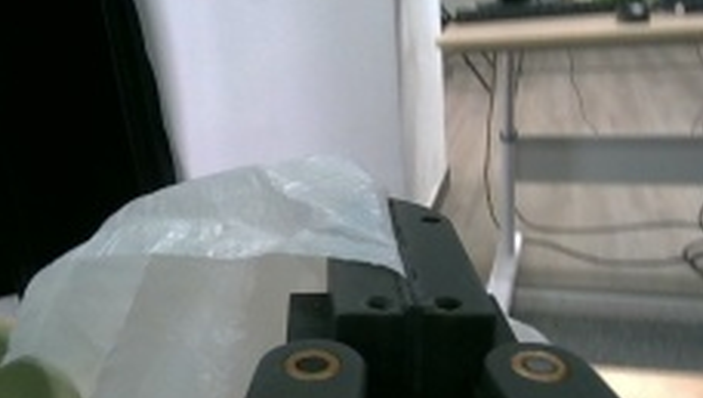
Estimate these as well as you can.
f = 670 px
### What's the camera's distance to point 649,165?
181.6 centimeters.

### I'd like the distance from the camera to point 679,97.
343.3 centimeters.

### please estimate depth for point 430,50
218.7 centimeters.

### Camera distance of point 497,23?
161.5 centimeters.

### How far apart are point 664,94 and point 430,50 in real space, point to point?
188.1 centimeters.

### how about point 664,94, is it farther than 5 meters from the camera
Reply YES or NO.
NO.

